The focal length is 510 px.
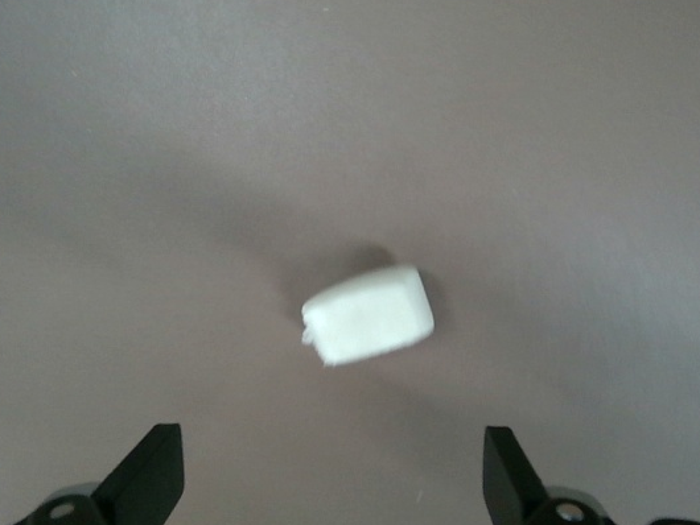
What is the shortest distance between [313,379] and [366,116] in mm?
152

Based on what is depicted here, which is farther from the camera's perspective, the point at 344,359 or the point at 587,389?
the point at 587,389

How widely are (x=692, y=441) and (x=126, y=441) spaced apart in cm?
34.0

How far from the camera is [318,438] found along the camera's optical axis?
307 mm

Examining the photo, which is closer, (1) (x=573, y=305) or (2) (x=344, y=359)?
(2) (x=344, y=359)

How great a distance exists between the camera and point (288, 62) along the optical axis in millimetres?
269

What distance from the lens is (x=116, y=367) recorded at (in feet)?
1.002

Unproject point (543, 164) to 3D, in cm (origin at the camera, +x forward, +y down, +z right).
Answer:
(27.1, -5.3, 10.4)

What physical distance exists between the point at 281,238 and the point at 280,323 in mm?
50

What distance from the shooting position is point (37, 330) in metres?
0.304

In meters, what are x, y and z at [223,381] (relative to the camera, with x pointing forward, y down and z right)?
(0.304, 0.071, -0.074)

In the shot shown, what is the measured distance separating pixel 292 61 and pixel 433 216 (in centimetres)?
11.1

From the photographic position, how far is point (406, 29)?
26.3 centimetres

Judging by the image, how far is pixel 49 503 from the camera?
0.354 ft

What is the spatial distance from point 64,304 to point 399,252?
0.644 ft

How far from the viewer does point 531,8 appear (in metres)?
0.257

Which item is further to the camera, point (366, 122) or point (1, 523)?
point (1, 523)

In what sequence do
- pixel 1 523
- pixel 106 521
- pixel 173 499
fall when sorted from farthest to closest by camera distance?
1. pixel 1 523
2. pixel 173 499
3. pixel 106 521

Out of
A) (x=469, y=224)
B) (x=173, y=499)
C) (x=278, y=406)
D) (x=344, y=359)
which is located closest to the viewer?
(x=173, y=499)

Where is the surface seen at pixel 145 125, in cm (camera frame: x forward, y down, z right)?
(27.9, -7.4, -11.0)

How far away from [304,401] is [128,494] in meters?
0.189

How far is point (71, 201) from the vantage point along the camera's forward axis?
0.289 metres

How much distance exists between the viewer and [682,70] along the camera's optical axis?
258 millimetres
